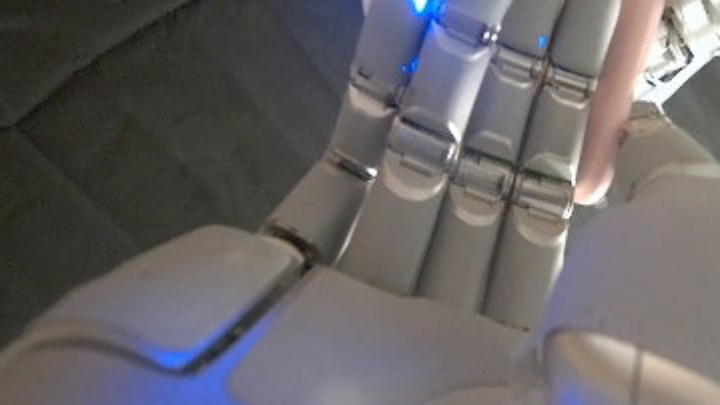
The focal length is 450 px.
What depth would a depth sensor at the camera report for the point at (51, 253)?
61.9 cm.

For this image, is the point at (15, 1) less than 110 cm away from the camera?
Yes.

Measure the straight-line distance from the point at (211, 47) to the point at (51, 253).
28.3 cm.

